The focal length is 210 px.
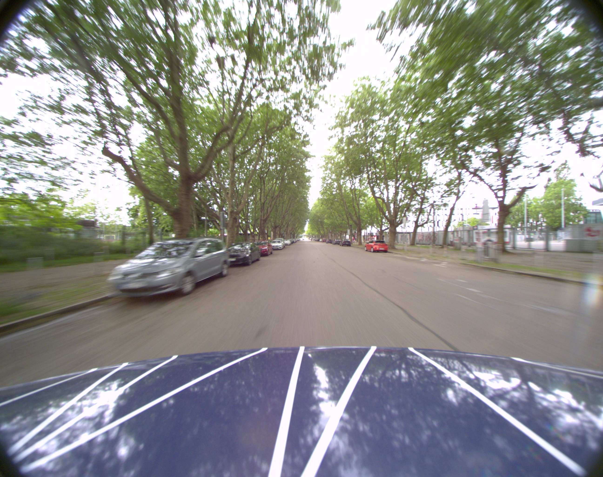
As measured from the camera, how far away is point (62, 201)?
65.5 feet

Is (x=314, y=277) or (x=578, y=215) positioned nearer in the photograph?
(x=314, y=277)

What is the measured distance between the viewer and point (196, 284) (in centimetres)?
666

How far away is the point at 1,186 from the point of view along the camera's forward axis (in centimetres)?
1812

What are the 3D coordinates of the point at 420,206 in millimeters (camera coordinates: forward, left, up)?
(41792, -23219, 6737)

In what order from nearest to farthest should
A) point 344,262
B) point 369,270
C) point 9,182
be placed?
point 369,270, point 344,262, point 9,182

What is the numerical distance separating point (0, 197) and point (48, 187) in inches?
210

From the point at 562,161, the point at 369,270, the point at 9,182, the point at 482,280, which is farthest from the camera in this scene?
the point at 562,161

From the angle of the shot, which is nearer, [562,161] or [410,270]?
[410,270]

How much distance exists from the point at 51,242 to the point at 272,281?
1799cm

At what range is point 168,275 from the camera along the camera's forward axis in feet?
18.5

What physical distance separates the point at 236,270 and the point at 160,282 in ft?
21.5

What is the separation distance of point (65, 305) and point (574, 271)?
20.2 meters

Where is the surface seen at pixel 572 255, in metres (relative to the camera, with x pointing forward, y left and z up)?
(17.38, -22.17, -1.19)

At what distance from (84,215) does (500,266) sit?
6179 centimetres

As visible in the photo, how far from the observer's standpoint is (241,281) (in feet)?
28.1

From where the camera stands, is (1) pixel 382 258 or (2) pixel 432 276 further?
(1) pixel 382 258

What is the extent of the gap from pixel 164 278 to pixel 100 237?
14989 millimetres

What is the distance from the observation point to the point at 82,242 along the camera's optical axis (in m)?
16.2

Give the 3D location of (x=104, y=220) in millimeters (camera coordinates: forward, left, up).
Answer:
(44284, 41461, 4283)

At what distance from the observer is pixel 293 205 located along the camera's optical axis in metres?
67.3

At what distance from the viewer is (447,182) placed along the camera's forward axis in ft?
111

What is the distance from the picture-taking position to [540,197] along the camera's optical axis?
6288 cm
